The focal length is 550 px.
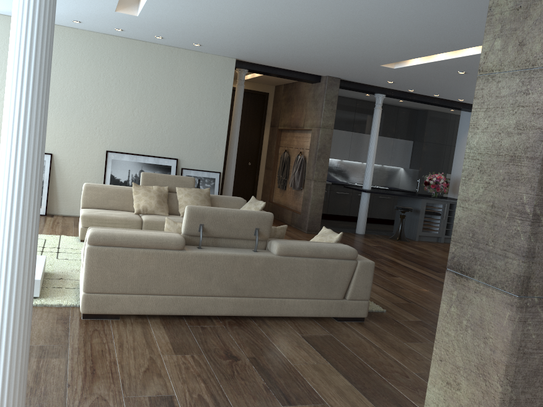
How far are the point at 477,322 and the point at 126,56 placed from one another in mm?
7846

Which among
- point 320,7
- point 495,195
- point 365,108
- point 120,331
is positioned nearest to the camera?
point 495,195

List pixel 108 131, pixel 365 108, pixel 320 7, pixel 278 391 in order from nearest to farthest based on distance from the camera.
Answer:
pixel 278 391, pixel 320 7, pixel 108 131, pixel 365 108

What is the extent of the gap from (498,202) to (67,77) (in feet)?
25.7

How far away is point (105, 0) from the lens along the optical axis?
21.5 feet

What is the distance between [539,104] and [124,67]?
779 cm

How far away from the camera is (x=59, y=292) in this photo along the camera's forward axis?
4867 millimetres

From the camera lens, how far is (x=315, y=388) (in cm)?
358

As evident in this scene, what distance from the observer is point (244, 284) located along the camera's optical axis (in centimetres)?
471

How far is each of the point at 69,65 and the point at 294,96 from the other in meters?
4.74

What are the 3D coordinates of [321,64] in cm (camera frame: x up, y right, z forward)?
(230, 83, 911)

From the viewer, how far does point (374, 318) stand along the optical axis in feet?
17.6

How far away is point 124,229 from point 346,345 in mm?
2065

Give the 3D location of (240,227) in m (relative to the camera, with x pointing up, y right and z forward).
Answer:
(-0.21, -0.27, 4.82)

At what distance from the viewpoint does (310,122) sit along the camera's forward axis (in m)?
10.8

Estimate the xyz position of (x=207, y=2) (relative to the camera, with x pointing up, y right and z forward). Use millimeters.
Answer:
(2191, -690, 6001)

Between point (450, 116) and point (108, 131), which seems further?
point (450, 116)

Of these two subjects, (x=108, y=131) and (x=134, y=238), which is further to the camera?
(x=108, y=131)

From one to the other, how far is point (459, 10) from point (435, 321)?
119 inches

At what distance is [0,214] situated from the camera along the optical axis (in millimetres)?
2284

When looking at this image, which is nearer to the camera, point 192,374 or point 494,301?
point 494,301

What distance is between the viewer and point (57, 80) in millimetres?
8757

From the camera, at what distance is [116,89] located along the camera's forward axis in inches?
357
